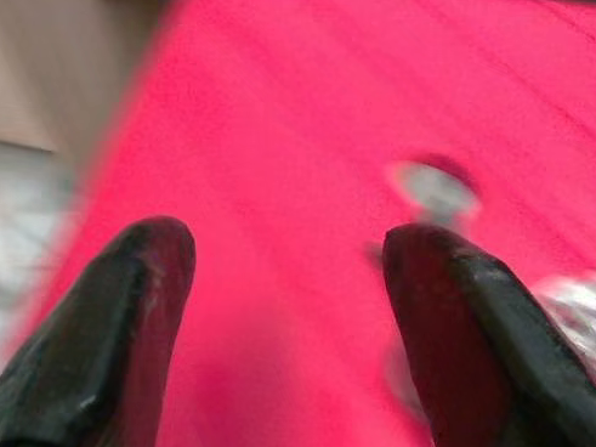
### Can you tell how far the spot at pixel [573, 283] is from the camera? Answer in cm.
approx. 15.5 cm

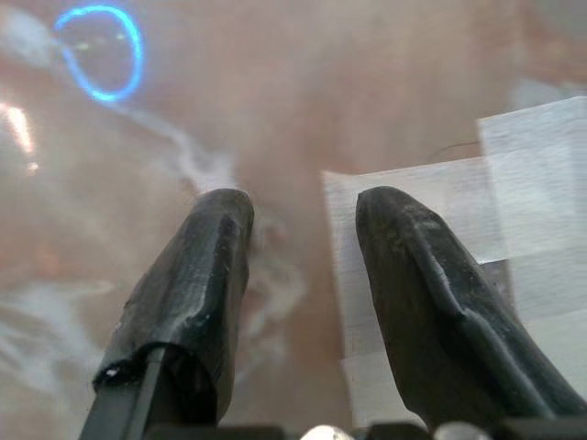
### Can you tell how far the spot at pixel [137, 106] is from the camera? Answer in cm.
approx. 10.6 cm

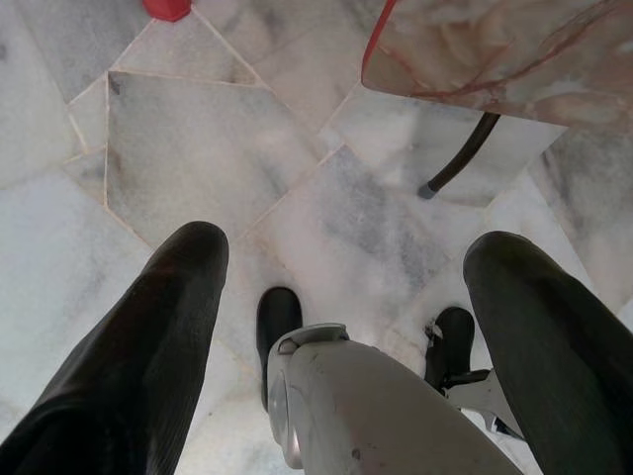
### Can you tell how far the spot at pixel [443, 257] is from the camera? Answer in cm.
approx. 67.7 cm

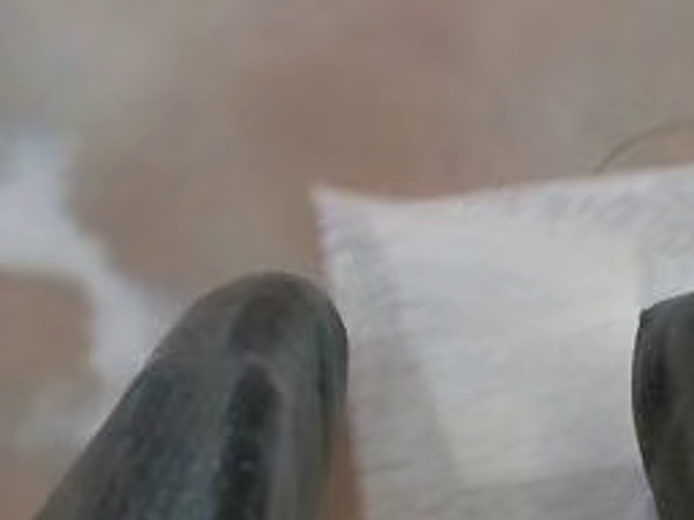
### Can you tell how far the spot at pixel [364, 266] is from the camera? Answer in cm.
approx. 11.7 cm

